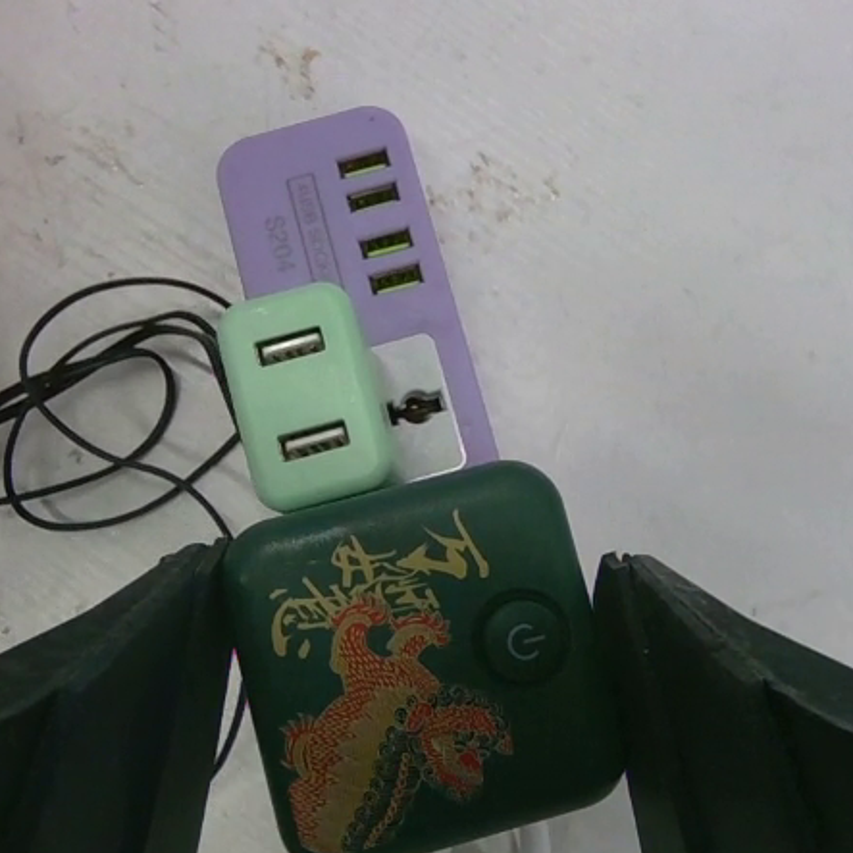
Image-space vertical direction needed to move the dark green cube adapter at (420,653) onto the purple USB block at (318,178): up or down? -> Up.
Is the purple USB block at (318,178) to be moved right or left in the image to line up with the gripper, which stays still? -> Right.
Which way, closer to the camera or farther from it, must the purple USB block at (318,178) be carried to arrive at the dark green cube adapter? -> Closer.
